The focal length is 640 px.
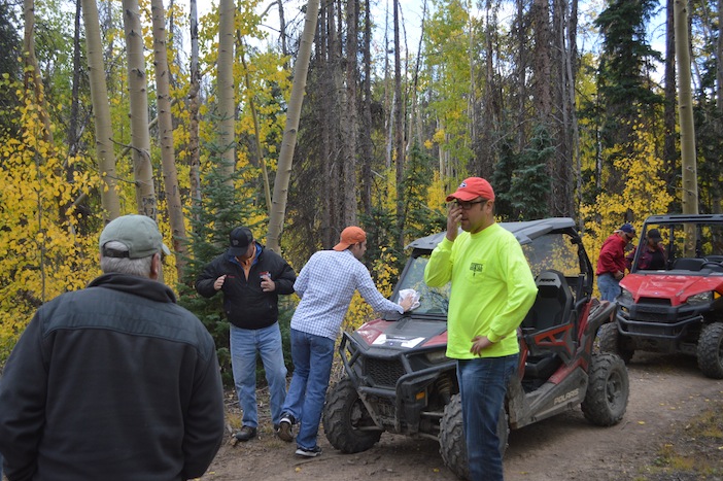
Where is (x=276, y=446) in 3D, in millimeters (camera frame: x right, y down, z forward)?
(-828, 2004, 6152)

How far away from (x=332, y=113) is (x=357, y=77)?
1.98 m

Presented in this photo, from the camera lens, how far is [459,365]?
4020mm

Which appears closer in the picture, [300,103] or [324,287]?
[324,287]

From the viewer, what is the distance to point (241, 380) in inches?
248

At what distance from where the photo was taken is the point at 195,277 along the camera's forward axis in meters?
8.06

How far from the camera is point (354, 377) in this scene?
553cm

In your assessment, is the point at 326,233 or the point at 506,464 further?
the point at 326,233

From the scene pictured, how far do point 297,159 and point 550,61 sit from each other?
839cm

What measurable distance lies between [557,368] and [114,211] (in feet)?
17.9

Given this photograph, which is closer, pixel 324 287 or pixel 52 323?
pixel 52 323

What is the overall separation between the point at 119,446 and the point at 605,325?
8802 mm

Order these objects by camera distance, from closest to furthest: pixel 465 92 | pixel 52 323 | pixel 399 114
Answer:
pixel 52 323 < pixel 399 114 < pixel 465 92

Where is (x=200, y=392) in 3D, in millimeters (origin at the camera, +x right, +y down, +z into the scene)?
(-612, 579, 2396)

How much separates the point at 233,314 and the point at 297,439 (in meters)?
1.35

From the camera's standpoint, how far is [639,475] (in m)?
5.14

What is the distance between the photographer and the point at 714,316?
9082mm

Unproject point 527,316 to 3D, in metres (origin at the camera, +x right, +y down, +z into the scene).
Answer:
(1.63, 0.75, 6.28)

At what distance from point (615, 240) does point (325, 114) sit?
395 inches

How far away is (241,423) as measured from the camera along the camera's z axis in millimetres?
6728

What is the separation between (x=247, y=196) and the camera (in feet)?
29.0

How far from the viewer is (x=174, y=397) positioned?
230 centimetres

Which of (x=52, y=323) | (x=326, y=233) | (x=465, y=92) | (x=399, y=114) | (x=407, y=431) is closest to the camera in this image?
(x=52, y=323)
